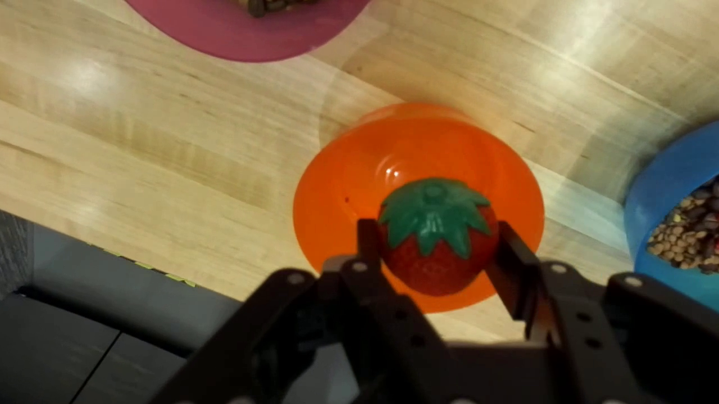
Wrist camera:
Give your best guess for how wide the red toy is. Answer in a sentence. The red toy measures 0.039 m across.
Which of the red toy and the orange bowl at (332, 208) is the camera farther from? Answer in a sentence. Between the red toy and the orange bowl at (332, 208), the object deeper in the scene is the orange bowl.
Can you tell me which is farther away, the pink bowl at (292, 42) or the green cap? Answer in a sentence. In this photo, of the pink bowl at (292, 42) and the green cap, the more distant one is the pink bowl.
